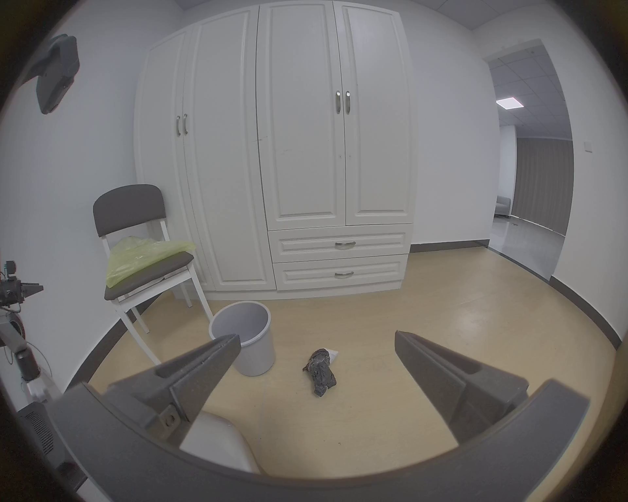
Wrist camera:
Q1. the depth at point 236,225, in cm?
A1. approximately 82.2cm

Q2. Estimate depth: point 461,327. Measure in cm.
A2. approximately 67.7cm

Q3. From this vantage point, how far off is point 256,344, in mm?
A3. approximately 487mm

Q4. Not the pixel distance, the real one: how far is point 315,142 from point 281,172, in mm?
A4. approximately 207mm

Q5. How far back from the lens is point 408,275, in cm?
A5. approximately 120.3cm

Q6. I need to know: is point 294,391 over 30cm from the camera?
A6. yes

